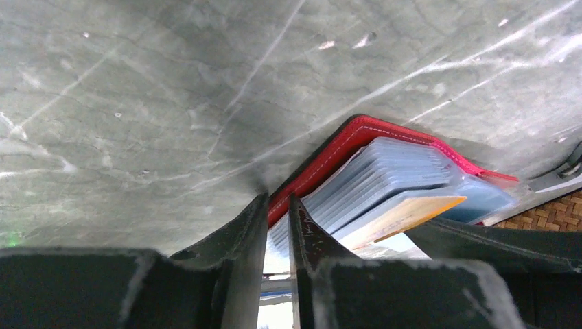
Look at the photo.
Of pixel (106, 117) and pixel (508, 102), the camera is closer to pixel (106, 117).
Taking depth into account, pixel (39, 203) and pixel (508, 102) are 20.8 cm apart.
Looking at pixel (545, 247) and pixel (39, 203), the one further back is pixel (545, 247).
